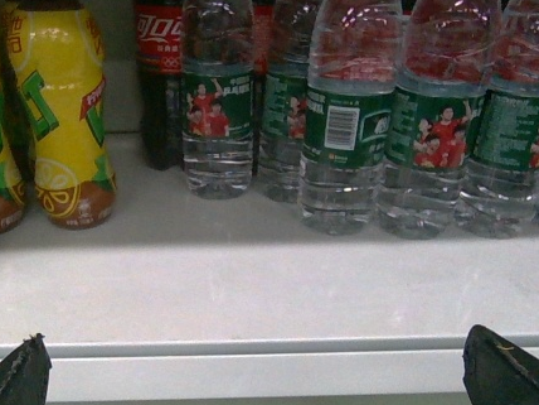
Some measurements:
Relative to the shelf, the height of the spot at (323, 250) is 0 cm.
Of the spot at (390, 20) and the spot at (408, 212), the spot at (408, 212) is lower.
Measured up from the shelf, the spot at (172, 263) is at 0 cm.
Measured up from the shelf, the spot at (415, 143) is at 8 cm.
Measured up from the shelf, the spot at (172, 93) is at 9 cm.
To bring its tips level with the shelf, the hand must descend 14 cm.
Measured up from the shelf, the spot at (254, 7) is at 16 cm.
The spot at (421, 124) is 10 cm above the shelf.
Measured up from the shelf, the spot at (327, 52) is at 14 cm.
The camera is 21 cm above the shelf.
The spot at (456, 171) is 6 cm above the shelf.
